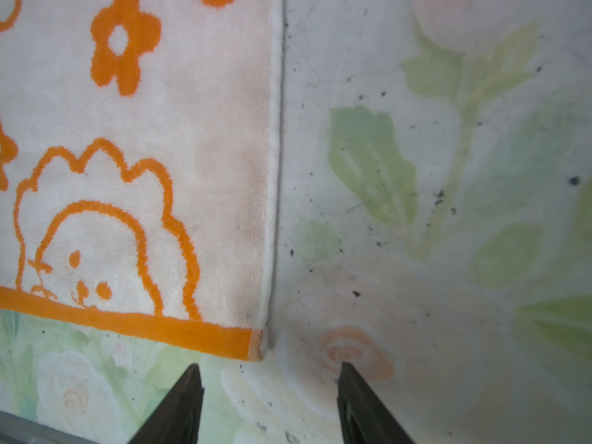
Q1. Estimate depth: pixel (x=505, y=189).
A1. 9.6 centimeters.

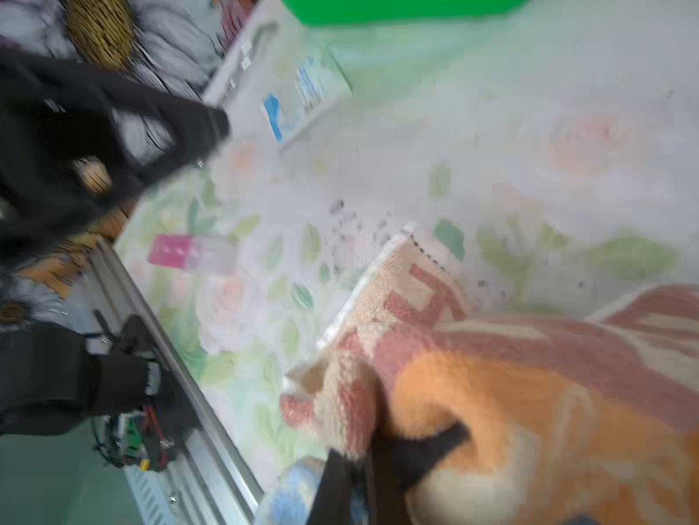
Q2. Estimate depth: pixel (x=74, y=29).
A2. 42.2 centimeters.

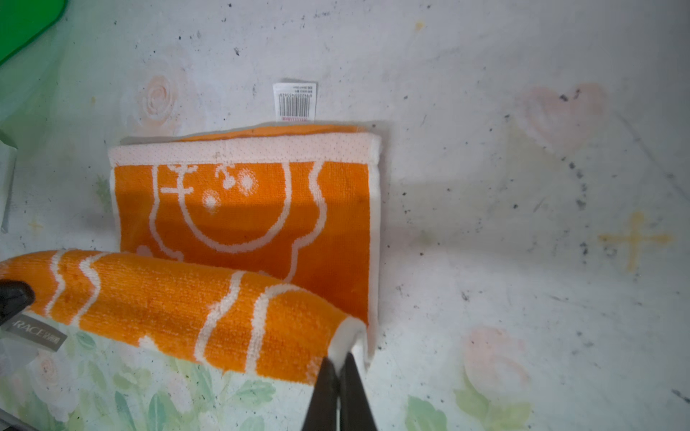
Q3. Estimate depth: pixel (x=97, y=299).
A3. 15.0 centimeters.

